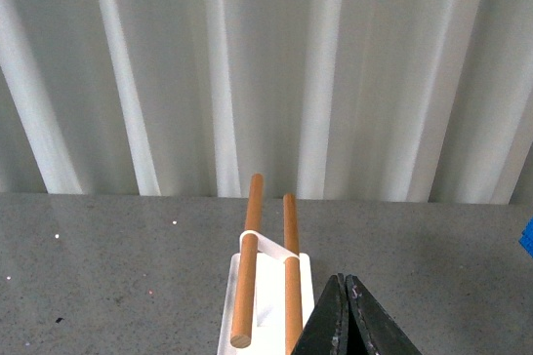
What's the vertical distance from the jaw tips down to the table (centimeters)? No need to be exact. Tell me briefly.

The tips are 28 cm up.

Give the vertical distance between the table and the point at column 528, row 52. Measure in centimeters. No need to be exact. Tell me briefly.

Its height is 28 cm.

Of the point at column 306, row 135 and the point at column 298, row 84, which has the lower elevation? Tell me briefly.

It's the point at column 306, row 135.

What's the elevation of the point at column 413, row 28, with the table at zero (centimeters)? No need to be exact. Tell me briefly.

It's 30 cm up.

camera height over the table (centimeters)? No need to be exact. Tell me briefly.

The camera is at 35 cm.

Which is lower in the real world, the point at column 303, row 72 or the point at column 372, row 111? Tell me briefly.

It's the point at column 372, row 111.

